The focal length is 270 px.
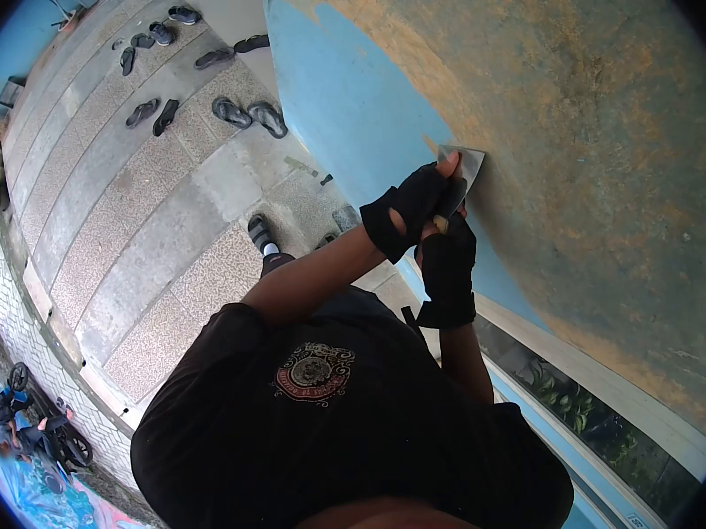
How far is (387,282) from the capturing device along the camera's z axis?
1613 millimetres

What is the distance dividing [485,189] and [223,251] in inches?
55.12

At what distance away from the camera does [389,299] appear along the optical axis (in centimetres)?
172.5

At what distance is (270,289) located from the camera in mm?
383

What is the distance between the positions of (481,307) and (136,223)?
1.755 meters

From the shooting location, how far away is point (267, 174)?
53.24 inches

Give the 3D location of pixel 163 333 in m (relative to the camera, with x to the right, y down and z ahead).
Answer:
(-1.221, 0.451, 1.399)

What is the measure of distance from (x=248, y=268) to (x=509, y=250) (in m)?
1.354

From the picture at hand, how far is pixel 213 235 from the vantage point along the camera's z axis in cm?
134.8

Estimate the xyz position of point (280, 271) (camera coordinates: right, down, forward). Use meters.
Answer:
(-0.105, 0.011, 0.383)

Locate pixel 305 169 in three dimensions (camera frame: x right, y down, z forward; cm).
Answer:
(-25.0, -50.3, 137.1)

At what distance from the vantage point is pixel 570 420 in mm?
1943

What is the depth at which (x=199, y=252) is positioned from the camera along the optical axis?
1.357 meters

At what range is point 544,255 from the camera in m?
0.287

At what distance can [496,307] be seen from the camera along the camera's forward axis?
57.1 centimetres
